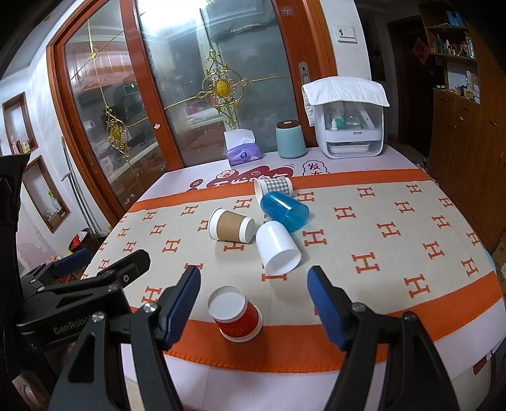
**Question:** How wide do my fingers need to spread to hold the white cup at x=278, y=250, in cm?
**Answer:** About 6.4 centimeters.

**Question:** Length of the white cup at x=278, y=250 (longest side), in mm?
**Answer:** About 101 millimeters.

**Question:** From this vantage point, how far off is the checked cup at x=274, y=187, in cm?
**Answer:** About 47.0 centimeters.

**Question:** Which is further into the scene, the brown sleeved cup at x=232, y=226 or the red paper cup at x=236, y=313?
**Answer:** The brown sleeved cup.

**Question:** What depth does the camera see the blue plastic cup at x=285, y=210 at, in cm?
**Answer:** About 38.4 centimeters.

